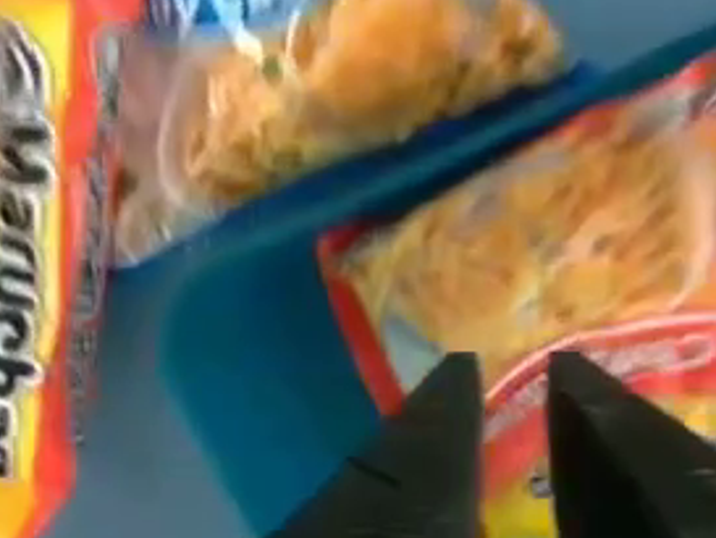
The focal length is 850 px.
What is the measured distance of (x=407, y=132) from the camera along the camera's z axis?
20.3 centimetres

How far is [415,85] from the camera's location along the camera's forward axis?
197 millimetres

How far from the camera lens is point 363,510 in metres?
0.07

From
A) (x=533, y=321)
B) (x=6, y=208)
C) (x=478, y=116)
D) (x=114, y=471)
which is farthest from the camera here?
(x=114, y=471)

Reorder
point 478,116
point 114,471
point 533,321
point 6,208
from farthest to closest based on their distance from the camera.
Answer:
1. point 114,471
2. point 478,116
3. point 6,208
4. point 533,321

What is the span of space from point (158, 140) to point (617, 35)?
124 millimetres

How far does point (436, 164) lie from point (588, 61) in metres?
0.07

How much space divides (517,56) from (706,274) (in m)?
0.07

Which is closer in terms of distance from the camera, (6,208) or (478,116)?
(6,208)

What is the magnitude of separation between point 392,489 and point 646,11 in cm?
19.6

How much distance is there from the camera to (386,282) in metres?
0.17

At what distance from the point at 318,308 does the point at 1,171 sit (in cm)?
7.1

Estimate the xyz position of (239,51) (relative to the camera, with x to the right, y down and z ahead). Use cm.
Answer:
(-2.6, -4.9, 19.4)

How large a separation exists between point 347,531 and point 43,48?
0.14 meters

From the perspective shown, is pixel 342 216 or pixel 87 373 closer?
pixel 342 216

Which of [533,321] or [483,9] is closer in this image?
[533,321]

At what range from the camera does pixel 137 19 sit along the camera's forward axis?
19.1 centimetres

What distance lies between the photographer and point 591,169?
154 millimetres

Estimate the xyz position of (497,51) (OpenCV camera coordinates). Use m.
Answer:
(0.033, -0.050, 0.196)

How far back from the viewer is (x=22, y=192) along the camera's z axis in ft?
0.60

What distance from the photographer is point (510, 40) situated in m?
0.20

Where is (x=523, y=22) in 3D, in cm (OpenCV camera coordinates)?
(3.9, -5.8, 19.7)

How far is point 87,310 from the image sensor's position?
196 millimetres
